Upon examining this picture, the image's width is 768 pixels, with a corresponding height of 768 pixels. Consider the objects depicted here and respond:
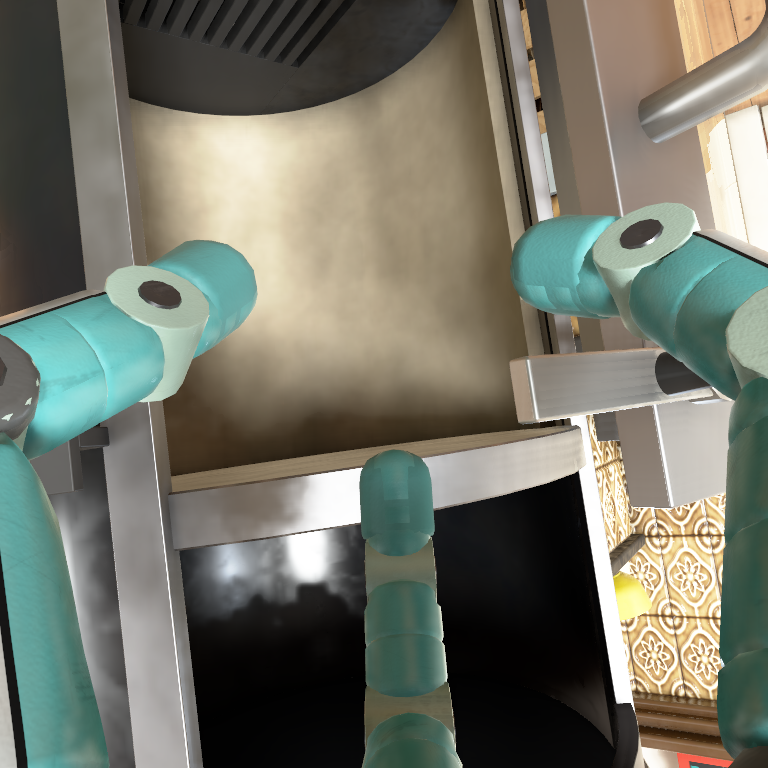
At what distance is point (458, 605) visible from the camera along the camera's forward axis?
73.2cm

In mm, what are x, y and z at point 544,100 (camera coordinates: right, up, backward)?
(133, 235, -519)

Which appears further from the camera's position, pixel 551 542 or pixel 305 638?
pixel 305 638

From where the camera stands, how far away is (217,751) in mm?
624

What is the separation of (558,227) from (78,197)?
30.2cm

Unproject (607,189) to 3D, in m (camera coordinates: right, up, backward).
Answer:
(0.062, 0.054, -0.174)

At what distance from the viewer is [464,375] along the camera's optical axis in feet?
2.270

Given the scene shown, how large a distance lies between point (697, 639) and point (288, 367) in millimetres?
1646

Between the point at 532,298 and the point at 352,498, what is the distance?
22.5cm

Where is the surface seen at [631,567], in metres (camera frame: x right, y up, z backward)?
(0.756, -0.560, -1.913)

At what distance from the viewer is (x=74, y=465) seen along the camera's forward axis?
0.947 feet

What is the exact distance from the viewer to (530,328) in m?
0.569

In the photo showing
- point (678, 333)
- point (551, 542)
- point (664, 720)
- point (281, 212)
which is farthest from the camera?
point (664, 720)

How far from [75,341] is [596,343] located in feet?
1.507

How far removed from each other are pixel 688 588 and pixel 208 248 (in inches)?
80.22

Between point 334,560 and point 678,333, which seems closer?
point 678,333

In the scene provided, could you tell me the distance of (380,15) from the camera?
64.5 cm

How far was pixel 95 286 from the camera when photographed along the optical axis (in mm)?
328

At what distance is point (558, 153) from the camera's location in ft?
1.675

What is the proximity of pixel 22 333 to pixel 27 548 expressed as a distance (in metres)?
0.032

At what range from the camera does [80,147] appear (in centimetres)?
33.4

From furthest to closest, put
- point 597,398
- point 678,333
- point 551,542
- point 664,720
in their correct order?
point 664,720
point 551,542
point 597,398
point 678,333

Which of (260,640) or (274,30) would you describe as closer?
(274,30)
